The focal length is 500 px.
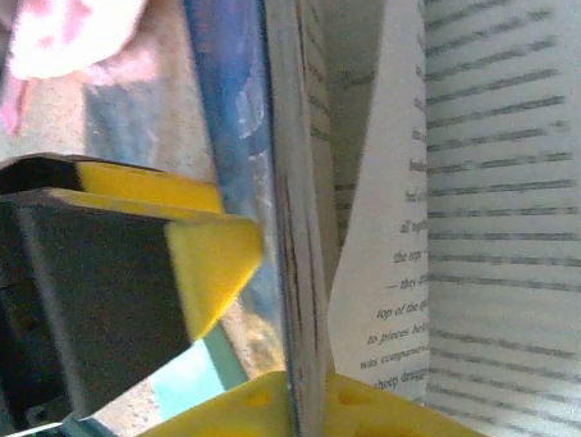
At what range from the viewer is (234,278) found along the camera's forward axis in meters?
0.152

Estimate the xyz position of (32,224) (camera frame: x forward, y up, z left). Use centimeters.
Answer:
(12.0, -0.2, 6.2)

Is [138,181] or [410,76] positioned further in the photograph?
[138,181]

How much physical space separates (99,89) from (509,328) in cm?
24.0

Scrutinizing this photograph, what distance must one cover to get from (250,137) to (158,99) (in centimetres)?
6.9

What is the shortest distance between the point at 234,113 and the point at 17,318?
10.4 cm

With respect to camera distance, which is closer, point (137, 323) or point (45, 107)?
point (137, 323)

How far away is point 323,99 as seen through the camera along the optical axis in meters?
0.153

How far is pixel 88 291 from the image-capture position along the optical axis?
0.418 feet

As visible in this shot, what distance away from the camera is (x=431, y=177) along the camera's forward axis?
14.1 centimetres

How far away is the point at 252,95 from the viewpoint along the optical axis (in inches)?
7.20

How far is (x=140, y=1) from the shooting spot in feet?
0.645

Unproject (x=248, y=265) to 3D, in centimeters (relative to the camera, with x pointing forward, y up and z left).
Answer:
(15.8, -1.5, 1.3)

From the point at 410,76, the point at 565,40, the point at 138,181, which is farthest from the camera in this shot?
the point at 138,181

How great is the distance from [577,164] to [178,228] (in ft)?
0.322

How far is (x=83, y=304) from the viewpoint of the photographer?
0.419 feet

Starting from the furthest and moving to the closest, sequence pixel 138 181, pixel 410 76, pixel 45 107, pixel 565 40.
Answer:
pixel 45 107 → pixel 138 181 → pixel 410 76 → pixel 565 40

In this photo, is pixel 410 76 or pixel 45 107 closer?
pixel 410 76

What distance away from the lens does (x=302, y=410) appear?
0.062 m

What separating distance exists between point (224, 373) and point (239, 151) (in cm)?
10.3

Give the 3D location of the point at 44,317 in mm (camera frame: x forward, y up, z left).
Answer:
(130, -25, 63)

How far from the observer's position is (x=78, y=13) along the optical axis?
7.86 inches

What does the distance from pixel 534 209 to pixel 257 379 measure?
0.080 m
